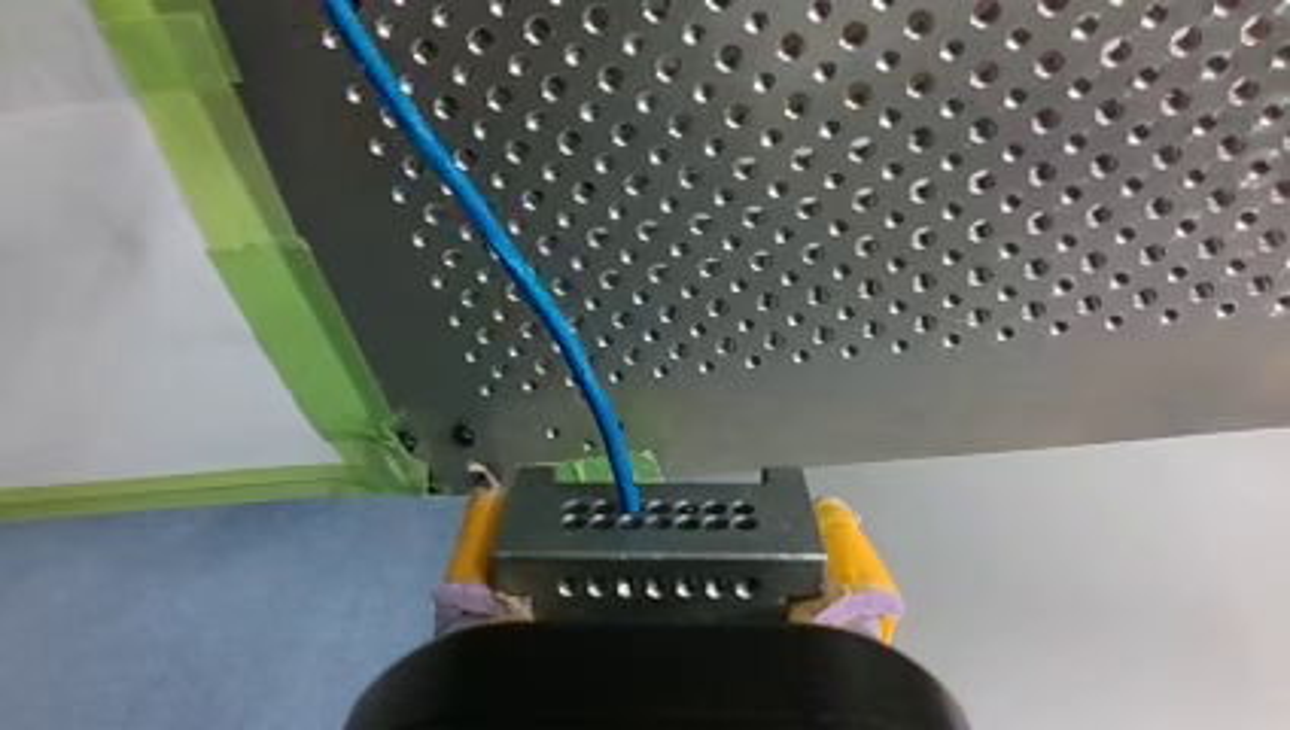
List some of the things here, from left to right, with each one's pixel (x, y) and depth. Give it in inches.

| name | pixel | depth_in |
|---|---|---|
| green tape | [174, 56] | 12.6 |
| green tape | [646, 466] | 17.2 |
| perforated metal plate | [774, 229] | 13.5 |

